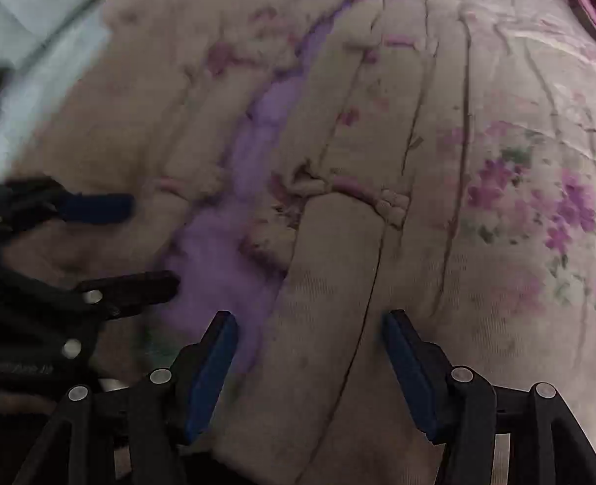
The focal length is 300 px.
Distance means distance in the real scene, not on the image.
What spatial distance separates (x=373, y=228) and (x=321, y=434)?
0.09 metres

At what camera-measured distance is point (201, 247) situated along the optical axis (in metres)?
0.15

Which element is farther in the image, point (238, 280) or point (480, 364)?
point (238, 280)

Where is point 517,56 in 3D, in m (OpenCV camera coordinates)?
(0.157, -0.134, 0.143)

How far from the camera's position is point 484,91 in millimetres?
140

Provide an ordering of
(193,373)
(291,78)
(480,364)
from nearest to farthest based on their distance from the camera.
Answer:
(193,373)
(480,364)
(291,78)

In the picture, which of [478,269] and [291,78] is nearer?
[478,269]

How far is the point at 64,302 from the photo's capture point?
0.291 ft

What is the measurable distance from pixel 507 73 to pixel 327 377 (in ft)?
0.69

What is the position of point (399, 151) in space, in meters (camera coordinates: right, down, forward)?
(0.050, -0.046, 0.141)

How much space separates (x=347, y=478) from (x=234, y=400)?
6.1 cm

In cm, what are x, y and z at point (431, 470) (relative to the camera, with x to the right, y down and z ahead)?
(5.3, 9.4, 8.8)

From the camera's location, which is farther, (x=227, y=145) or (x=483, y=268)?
(x=227, y=145)

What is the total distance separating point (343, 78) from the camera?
0.17m

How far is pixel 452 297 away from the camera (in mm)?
113

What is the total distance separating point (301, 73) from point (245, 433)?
20.7 centimetres

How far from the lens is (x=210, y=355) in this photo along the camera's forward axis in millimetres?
86

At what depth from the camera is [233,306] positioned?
0.14m

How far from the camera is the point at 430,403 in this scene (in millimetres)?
65

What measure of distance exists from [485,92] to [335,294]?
0.485 ft

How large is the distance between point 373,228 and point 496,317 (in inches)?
2.67

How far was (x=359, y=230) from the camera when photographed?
133 mm

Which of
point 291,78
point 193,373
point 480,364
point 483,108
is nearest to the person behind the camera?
point 193,373
